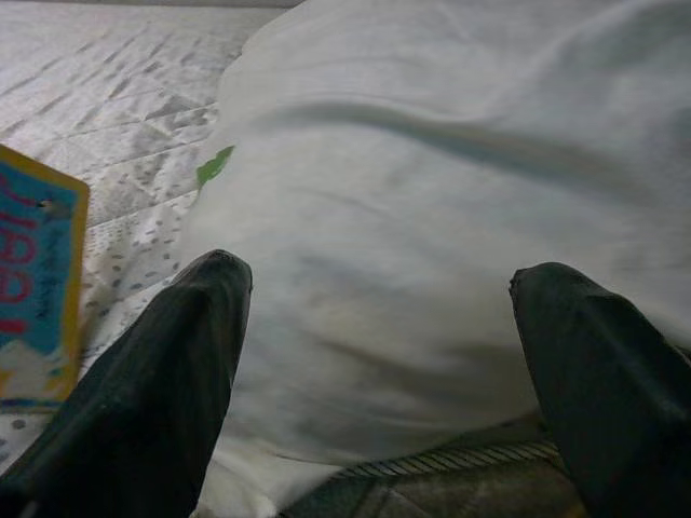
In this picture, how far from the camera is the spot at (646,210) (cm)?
~14.5 cm
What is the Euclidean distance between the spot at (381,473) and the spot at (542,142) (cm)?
~16.9 cm
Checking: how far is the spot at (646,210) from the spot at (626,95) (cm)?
~3.9 cm
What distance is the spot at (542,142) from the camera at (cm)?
~15.2 cm
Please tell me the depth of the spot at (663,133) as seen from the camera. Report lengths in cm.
~14.5 cm
